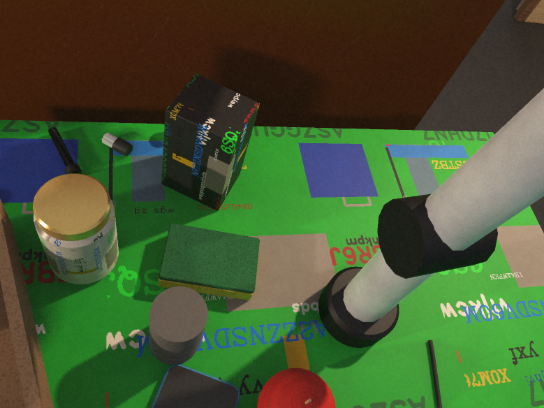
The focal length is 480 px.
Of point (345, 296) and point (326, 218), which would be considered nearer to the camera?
point (345, 296)

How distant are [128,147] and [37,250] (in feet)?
0.485

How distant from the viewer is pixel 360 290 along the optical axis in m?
0.443

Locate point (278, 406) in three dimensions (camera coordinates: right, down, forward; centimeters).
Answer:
(0.6, 16.5, 39.1)

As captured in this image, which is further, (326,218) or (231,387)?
(326,218)

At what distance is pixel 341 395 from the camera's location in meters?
0.464

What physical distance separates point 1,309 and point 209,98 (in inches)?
10.68

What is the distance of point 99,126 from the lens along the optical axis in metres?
0.569

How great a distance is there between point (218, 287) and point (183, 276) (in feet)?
0.117

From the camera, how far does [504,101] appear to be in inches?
71.15

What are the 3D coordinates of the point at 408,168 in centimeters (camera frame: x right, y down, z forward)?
(18.3, -4.7, 64.4)

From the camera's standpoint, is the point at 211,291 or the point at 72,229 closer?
the point at 72,229

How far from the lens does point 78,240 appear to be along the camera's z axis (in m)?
0.397

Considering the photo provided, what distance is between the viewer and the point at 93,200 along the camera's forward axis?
402 millimetres

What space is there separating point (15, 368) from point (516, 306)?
528 mm

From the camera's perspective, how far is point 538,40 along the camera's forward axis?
6.857 feet

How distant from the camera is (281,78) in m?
0.773

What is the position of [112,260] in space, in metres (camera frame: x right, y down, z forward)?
(-0.153, 0.054, 0.460)

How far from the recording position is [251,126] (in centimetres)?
49.3

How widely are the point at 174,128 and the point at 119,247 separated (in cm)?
13.7

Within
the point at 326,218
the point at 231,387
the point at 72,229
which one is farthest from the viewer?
the point at 326,218

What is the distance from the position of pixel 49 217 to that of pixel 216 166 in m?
0.162

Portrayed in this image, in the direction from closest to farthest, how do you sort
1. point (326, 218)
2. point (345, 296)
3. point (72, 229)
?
point (72, 229) < point (345, 296) < point (326, 218)
